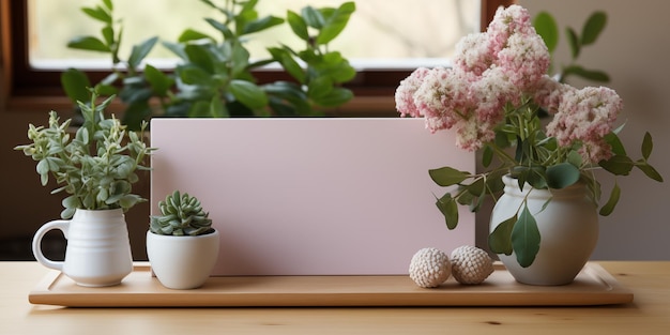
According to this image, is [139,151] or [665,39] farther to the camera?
[665,39]

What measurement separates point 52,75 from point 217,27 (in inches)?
36.4

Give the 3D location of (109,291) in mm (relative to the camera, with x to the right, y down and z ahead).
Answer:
(-283, 156, 1122)

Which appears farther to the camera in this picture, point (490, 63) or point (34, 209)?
point (34, 209)

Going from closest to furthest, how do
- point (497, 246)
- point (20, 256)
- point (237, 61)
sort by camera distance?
point (497, 246) < point (237, 61) < point (20, 256)

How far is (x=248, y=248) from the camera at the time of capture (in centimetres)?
121

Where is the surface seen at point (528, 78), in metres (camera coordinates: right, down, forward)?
(0.24, -0.11, 1.11)

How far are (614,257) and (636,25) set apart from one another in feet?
2.19

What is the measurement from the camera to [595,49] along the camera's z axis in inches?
101

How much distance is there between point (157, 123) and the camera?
1.19 meters

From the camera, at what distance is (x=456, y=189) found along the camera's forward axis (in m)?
1.20

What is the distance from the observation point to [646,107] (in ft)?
8.37

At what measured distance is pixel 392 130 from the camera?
121cm

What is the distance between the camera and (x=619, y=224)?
256 centimetres

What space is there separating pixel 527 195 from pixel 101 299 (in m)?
0.54

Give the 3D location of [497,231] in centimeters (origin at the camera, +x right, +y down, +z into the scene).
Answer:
(20, 8, 111)

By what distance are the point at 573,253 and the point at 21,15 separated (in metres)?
2.32

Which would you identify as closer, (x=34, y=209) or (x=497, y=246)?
(x=497, y=246)

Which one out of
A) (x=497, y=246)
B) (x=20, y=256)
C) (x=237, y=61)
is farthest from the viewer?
(x=20, y=256)

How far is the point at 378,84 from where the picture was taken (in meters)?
2.98

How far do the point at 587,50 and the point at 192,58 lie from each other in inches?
44.6

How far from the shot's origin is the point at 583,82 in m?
2.59

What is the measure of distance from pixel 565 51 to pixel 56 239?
1613 millimetres
